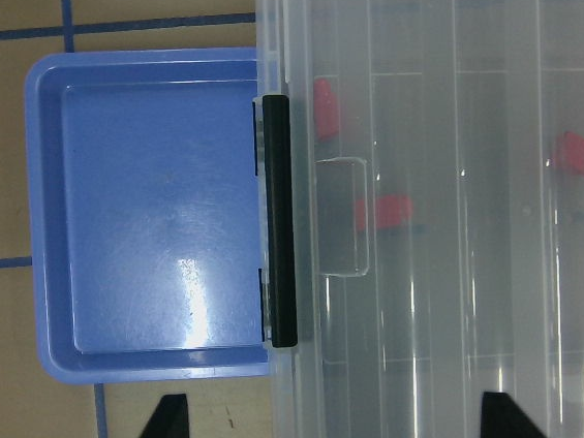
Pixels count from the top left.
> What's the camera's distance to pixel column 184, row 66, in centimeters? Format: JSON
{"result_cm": 48.9}
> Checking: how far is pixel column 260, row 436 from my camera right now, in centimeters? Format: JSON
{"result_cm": 51.0}
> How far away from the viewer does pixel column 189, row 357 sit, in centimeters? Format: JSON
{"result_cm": 49.8}
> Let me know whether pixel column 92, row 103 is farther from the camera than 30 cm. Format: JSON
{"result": true}
